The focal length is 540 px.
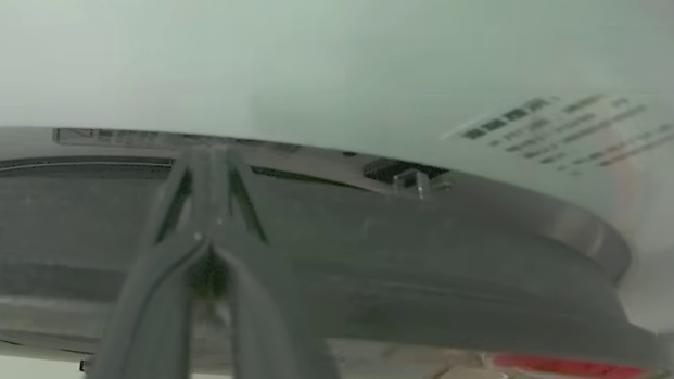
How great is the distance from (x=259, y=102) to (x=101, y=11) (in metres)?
0.043

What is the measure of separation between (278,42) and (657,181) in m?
0.132

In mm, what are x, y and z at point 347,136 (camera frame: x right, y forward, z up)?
(2, 140, 14)

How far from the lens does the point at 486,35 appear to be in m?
0.109

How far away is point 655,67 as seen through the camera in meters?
0.130

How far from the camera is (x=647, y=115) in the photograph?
0.480 feet

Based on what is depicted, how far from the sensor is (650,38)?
12.1cm

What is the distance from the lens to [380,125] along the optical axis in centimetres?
13.6

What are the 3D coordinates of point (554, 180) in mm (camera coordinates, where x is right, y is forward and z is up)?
(60, 172, 3)

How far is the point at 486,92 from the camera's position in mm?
128

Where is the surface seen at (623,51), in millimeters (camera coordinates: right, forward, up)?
(57, 122, 28)

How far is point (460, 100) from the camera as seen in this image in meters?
0.129

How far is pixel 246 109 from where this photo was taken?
0.124 metres

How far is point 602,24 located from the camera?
4.46 inches
